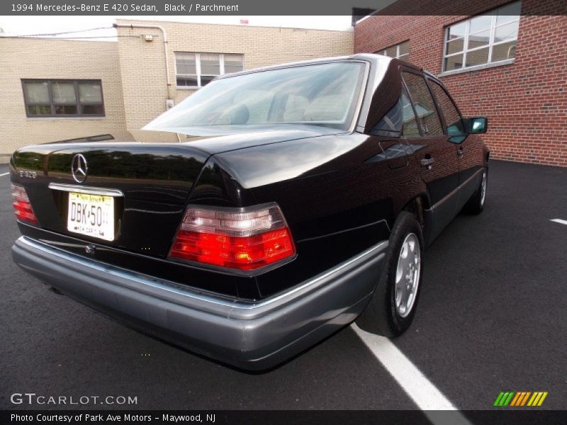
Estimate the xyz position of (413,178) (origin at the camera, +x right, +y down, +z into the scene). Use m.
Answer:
(0.78, -0.20, 2.27)

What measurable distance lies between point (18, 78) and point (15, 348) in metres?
16.7

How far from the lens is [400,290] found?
7.43ft

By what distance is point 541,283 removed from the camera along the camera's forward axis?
2984mm

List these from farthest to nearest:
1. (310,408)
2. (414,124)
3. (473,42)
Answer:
(473,42) > (414,124) > (310,408)

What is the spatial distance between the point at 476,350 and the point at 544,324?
0.62m

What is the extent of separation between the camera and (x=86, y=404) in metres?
1.78

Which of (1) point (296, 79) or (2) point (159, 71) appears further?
(2) point (159, 71)

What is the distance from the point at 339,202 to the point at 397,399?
98cm

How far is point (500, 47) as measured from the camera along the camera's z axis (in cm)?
941

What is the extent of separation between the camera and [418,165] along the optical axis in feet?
7.72

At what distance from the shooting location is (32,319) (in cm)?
255

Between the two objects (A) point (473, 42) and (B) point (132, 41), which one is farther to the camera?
(B) point (132, 41)

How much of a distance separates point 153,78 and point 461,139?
12.9 m

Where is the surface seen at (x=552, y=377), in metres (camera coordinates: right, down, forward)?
(1.34, 0.83, 1.90)

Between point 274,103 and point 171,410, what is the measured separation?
1717mm

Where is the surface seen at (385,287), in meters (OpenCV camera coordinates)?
(0.53, 0.40, 1.99)

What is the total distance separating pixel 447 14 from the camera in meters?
10.7

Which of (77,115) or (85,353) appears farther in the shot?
(77,115)

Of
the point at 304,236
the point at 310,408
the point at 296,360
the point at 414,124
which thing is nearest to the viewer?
the point at 304,236

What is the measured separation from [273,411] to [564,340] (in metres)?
1.76

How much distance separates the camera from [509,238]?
4.07 metres

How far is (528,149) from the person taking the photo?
9.05 m
